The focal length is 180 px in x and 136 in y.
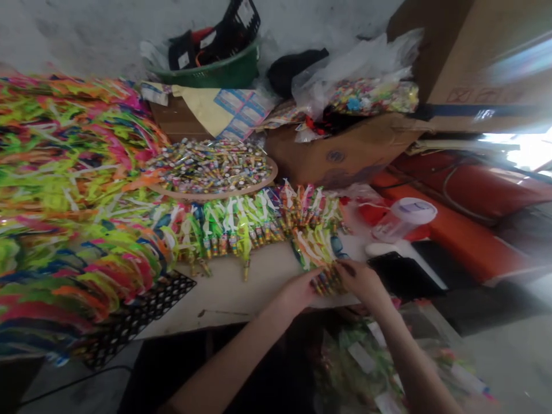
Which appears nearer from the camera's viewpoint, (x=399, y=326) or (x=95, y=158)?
(x=399, y=326)

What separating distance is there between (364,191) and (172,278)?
65.5 centimetres

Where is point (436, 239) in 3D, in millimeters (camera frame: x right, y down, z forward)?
(498, 135, 548)

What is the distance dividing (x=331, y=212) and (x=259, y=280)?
330 mm

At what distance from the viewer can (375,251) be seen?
0.466 meters

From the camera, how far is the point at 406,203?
40.4cm

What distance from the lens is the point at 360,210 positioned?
0.596 meters

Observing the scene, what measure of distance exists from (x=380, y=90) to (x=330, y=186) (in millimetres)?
352

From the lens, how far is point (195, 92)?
540mm

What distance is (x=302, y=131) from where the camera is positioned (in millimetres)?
535

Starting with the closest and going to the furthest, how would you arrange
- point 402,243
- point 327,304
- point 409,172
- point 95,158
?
1. point 327,304
2. point 402,243
3. point 95,158
4. point 409,172

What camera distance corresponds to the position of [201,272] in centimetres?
40.7

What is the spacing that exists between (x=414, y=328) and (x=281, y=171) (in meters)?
0.901

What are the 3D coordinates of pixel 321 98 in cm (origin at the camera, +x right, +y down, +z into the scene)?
(11.6, -36.6, 45.7)

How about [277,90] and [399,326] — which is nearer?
[399,326]

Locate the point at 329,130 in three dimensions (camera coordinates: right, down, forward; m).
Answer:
(0.147, -0.277, 0.490)

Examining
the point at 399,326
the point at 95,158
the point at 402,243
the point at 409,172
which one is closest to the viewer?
the point at 399,326

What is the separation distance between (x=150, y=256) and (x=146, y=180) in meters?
0.285

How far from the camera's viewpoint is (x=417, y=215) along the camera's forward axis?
37.6cm

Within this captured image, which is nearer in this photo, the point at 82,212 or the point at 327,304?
the point at 327,304

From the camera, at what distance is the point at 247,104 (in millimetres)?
598

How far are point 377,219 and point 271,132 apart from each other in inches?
21.50

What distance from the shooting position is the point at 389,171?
81.1 cm
